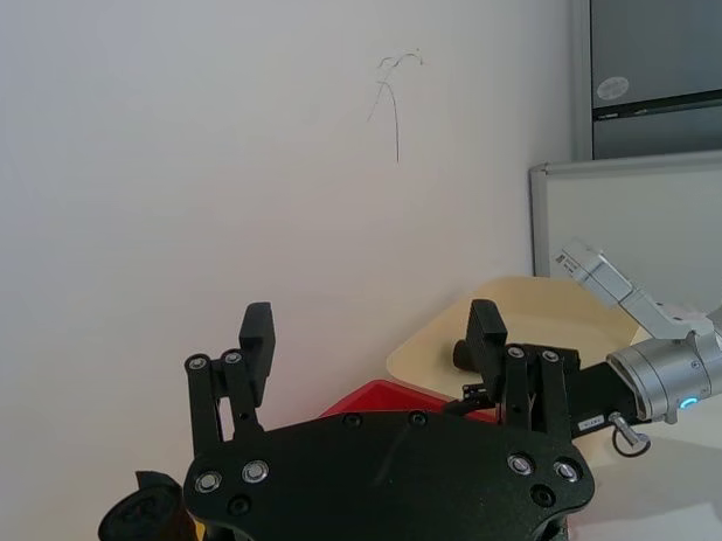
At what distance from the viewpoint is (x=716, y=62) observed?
1.032 meters

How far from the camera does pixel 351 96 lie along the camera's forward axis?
55.6 centimetres

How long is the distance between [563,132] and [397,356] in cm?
80.3

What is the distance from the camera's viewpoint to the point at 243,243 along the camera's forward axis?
471 mm

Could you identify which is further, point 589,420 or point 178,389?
point 178,389

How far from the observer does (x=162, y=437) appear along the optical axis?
1.405 feet

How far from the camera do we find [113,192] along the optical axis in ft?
1.221

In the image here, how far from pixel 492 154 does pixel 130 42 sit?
0.642 metres

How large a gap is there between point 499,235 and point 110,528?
2.600 ft

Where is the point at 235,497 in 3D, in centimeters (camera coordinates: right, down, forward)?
(-2.8, 5.1, 10.4)

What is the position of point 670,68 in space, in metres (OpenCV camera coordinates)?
(0.746, -0.488, 1.084)

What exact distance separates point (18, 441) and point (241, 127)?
0.318 meters

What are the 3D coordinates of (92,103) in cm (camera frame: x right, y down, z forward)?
(-20.6, -12.8, 35.2)

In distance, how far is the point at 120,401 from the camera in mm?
396

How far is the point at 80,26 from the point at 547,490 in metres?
0.413

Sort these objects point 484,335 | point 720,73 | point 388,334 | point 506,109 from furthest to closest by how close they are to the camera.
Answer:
point 720,73
point 506,109
point 388,334
point 484,335

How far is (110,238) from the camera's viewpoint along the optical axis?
376 mm

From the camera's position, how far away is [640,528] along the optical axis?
409mm

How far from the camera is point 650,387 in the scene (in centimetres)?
37.0

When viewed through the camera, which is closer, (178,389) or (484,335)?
(484,335)

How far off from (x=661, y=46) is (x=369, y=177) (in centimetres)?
95.4

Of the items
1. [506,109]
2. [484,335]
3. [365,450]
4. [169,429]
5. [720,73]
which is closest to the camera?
[365,450]

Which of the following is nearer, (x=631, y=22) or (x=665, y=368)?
(x=665, y=368)
